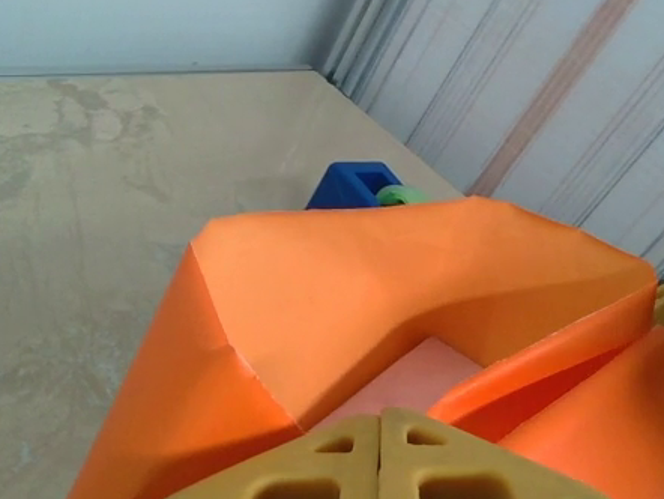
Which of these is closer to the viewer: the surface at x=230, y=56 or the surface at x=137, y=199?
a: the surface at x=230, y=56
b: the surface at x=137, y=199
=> b
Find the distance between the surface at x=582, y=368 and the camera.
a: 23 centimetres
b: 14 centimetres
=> b
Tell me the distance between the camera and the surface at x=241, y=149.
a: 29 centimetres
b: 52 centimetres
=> b
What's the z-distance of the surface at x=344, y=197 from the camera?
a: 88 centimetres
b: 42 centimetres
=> b
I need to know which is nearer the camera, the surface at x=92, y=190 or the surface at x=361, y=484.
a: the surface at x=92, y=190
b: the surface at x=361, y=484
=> b
